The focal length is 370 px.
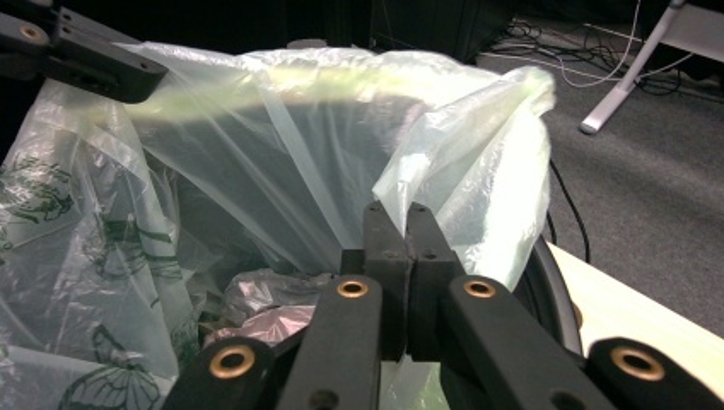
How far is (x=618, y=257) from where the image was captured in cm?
117.8

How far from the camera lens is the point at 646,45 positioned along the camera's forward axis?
4.879ft

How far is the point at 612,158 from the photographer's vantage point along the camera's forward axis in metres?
1.442

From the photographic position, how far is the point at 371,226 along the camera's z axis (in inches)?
3.82

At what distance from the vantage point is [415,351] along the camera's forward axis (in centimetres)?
8.2

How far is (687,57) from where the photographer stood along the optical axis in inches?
61.60

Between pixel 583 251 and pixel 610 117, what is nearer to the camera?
pixel 583 251

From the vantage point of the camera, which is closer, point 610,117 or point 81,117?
point 81,117

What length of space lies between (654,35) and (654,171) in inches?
21.66

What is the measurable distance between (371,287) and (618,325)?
0.466m

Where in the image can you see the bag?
(402, 183)

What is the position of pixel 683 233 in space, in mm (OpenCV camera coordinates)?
(1081, 93, 1227)

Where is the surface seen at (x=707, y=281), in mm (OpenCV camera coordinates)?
(1059, 230, 1121)

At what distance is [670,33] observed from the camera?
1460 mm

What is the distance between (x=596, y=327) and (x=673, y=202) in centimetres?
124.0

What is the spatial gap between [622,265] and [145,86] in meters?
1.380

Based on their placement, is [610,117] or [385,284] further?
[610,117]

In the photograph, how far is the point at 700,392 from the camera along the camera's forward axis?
5.0 cm
